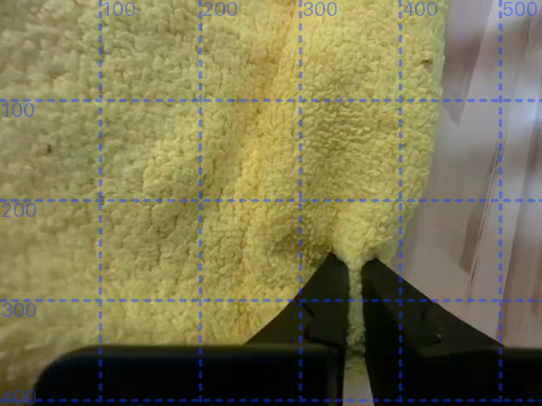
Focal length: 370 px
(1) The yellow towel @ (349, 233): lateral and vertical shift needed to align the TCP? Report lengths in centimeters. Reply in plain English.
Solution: 0.3 centimetres left and 1.3 centimetres up.
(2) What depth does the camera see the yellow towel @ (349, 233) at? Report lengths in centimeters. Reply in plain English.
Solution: The depth is 10.6 centimetres.
